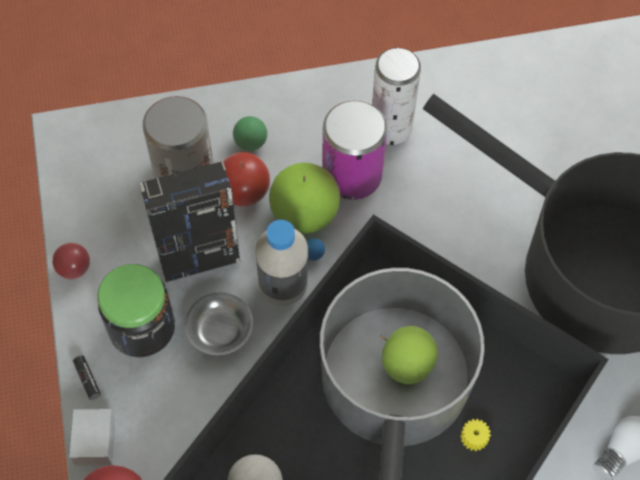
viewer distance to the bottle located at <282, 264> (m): 1.19
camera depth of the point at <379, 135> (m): 1.25
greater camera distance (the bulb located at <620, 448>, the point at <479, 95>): point at <479, 95>
